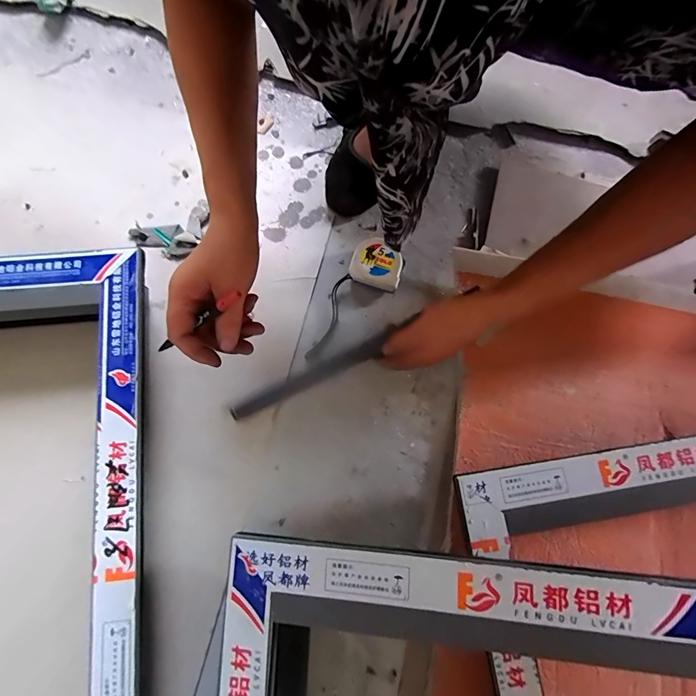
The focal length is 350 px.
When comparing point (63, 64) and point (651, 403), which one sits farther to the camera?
point (63, 64)

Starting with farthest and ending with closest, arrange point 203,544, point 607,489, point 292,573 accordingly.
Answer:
point 203,544
point 607,489
point 292,573

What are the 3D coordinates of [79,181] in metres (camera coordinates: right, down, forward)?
(-0.388, -0.241, 0.506)

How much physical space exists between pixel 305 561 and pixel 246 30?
476 millimetres

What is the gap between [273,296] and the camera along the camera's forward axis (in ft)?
1.551

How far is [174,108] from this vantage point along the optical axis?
541 mm

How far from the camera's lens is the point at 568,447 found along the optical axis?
17.60 inches

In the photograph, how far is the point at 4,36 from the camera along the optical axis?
54.8cm

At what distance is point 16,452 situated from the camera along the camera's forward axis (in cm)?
47.9

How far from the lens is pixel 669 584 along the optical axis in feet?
0.866

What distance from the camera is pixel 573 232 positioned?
0.313m

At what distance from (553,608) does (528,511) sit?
9.8 centimetres

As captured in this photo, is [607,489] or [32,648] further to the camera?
[32,648]

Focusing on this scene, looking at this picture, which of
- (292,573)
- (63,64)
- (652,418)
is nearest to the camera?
(292,573)

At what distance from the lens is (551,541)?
0.429 m

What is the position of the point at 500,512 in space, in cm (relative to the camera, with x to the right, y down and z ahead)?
(15.7, 16.9, 36.1)

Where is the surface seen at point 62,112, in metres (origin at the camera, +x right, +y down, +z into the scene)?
(-0.432, -0.356, 0.530)

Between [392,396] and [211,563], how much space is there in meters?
0.297

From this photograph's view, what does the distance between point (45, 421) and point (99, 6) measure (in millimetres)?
654

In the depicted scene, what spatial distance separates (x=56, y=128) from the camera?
0.522 metres

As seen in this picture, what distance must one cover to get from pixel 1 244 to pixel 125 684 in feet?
1.750

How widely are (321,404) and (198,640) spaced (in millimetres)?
301

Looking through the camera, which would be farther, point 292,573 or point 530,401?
point 530,401
